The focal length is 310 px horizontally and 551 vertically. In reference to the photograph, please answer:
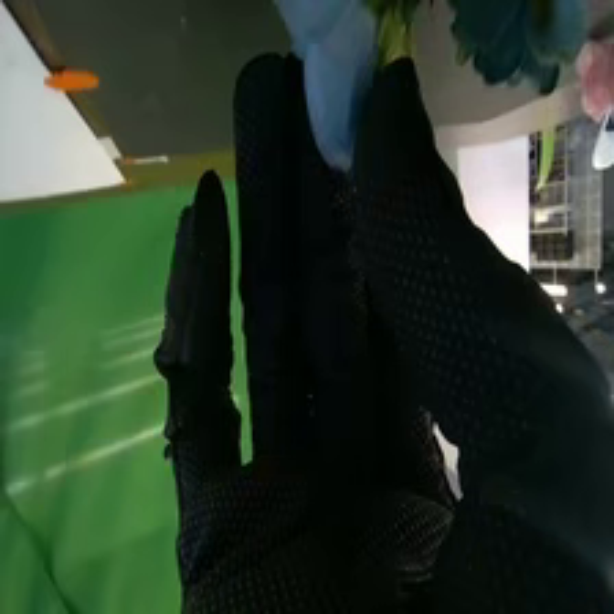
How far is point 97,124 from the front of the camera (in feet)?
0.620

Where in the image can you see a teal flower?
(511, 34)

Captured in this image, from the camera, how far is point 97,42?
0.125 metres

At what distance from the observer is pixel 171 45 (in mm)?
138

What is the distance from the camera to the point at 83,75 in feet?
0.466

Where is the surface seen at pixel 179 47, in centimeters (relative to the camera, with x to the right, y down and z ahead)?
(-5.9, -6.6, 14.0)

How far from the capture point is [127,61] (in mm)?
141

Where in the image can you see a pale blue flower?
(333,86)

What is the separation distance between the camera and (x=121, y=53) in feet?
0.443

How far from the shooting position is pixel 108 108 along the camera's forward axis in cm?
17.5

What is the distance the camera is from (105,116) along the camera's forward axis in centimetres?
18.2

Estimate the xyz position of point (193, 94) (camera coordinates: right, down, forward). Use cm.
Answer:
(-6.8, -6.9, 18.1)
